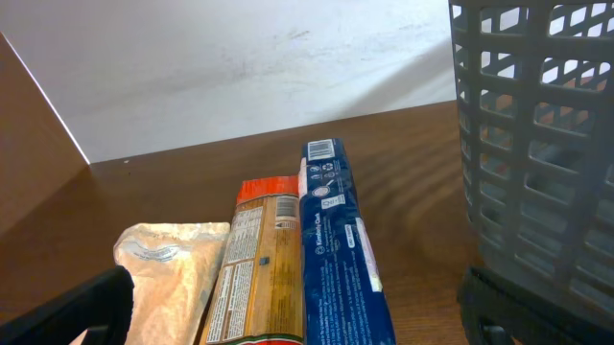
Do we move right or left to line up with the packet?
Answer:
Left
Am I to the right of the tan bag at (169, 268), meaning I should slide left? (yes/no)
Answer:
Yes
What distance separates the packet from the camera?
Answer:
0.293 m
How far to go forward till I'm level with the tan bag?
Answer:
0.169 m
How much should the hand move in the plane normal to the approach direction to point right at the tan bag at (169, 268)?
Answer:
0.141 m left, 0.154 m down
